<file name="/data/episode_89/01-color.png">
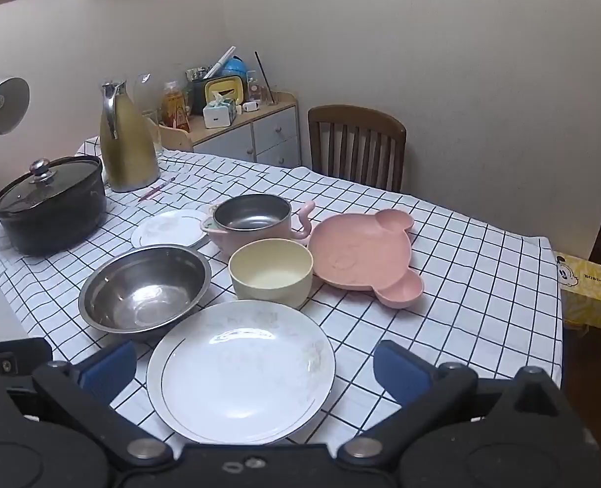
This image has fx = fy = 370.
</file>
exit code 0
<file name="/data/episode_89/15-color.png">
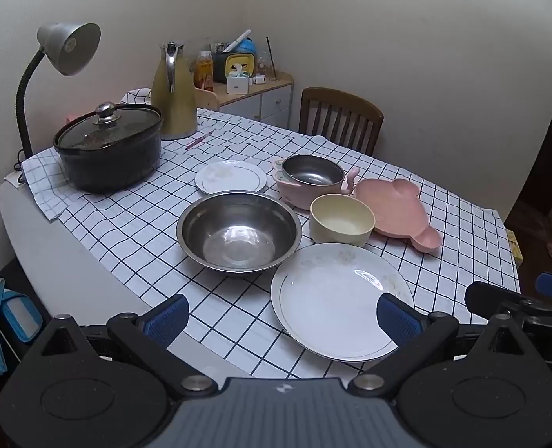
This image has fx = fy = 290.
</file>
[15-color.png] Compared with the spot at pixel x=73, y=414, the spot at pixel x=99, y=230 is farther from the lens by forty-four centimetres.
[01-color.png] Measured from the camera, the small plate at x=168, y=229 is seventy centimetres away.
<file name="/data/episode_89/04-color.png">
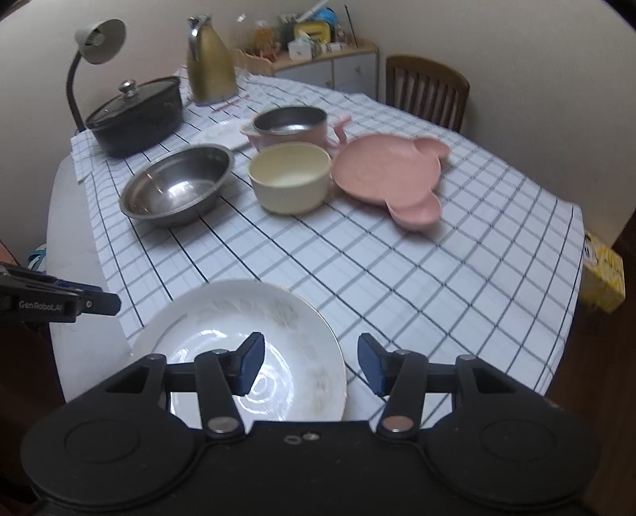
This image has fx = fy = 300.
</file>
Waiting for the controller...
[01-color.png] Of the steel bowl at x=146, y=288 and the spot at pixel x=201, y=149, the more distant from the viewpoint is the spot at pixel x=201, y=149.
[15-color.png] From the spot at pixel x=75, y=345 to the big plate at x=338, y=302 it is thirty-nine centimetres.
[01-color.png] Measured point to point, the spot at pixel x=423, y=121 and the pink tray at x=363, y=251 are eighty-nine centimetres apart.
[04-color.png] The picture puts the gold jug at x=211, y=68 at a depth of sixty-seven centimetres.
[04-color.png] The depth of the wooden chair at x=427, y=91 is one hundred six centimetres.
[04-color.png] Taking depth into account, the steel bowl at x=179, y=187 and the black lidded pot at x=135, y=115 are twenty-six centimetres apart.
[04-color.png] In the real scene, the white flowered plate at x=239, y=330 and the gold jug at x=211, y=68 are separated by seventy-seven centimetres, point to point.
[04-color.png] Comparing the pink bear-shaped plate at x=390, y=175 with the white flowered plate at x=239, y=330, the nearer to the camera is the white flowered plate.
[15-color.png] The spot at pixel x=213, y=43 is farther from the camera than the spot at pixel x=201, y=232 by seventy-six centimetres.
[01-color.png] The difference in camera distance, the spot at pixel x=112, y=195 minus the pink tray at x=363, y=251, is twenty-six centimetres.
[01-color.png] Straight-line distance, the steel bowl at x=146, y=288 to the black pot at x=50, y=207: twenty-seven centimetres.
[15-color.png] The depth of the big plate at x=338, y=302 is forty-two centimetres.
